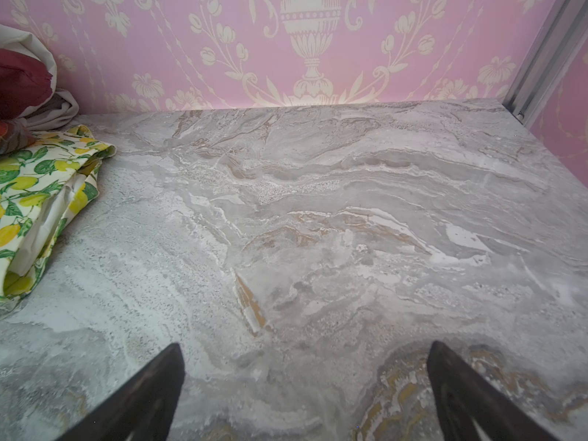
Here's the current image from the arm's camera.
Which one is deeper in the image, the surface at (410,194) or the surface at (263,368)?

surface at (410,194)

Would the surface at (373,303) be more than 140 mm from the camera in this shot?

yes

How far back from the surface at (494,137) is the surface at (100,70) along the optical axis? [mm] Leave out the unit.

110

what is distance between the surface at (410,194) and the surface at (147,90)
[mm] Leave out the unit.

445

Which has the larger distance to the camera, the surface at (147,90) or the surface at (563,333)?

surface at (147,90)

